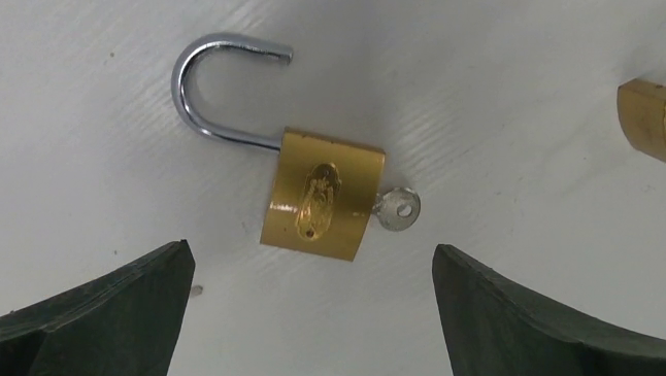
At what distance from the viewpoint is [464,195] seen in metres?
0.190

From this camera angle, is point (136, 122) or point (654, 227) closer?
point (136, 122)

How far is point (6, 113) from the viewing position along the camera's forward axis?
0.543 ft

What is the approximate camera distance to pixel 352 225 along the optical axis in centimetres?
17.5

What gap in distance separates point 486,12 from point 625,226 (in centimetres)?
11.7

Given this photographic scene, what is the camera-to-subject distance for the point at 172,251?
131 millimetres

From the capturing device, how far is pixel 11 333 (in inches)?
2.83

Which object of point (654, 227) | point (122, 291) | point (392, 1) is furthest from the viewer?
point (654, 227)

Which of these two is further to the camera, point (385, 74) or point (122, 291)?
point (385, 74)

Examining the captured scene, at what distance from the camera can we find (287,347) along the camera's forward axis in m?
0.217

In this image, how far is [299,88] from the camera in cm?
16.8

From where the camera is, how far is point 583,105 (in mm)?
177

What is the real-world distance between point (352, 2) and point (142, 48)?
3.00 inches

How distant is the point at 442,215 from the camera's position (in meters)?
0.193

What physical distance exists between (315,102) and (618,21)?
0.377 feet

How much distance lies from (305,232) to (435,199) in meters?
0.058

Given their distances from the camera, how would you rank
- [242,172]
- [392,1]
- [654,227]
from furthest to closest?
[654,227], [242,172], [392,1]

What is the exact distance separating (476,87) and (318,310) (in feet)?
0.395

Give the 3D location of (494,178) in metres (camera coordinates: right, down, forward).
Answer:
(0.067, -0.004, 0.188)

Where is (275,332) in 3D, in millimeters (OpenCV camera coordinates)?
(-28, 69, 213)

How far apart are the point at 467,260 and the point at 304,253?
8.9 centimetres

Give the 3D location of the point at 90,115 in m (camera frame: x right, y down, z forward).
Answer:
(-0.092, -0.027, 0.168)

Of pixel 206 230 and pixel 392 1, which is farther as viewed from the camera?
pixel 206 230
